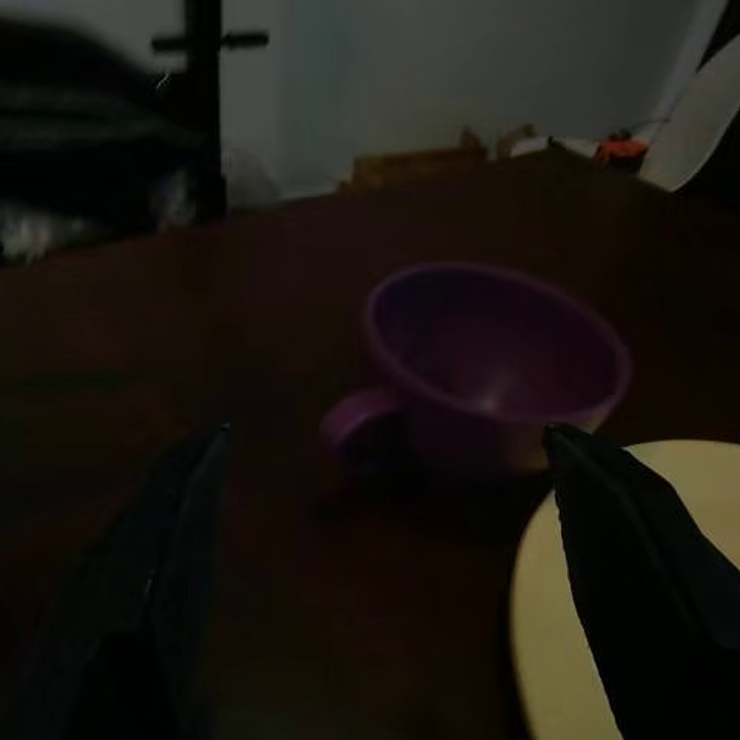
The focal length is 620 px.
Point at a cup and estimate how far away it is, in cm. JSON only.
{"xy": [489, 355], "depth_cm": 28.0}
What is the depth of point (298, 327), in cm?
32.7
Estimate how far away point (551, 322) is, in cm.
26.3
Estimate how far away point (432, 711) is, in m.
0.181
